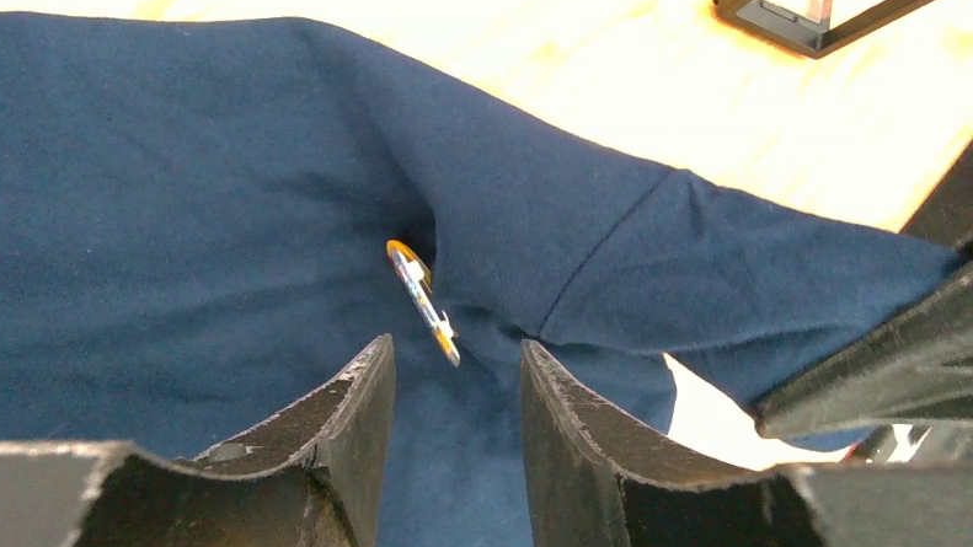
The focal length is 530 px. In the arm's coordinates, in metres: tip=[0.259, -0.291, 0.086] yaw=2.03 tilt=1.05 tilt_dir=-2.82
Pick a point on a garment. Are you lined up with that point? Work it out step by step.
Garment: pixel (185, 169)
Going straight down, the gripper lands at: (417, 354)
Error right in the picture ≈ -0.090 m
Error up in the picture ≈ 0.067 m
Picture right, in the arm's axes = (cos(yaw), sin(yaw)) = (cos(2.03), sin(2.03)) = (-0.443, 0.896)
Picture up, in the arm's axes = (-sin(yaw), cos(yaw)) = (-0.896, -0.443)
Move = error right · picture right + error up · picture up = -0.090 · (-0.443, 0.896) + 0.067 · (-0.896, -0.443) = (-0.020, -0.110) m
Goal = tip + move = (0.259, -0.291) + (-0.020, -0.110) = (0.239, -0.401) m
Distance to move = √((-0.020)² + (-0.110)²) = 0.112 m
Lined up (within 0.02 m)? 0.112 ≥ 0.02, so no
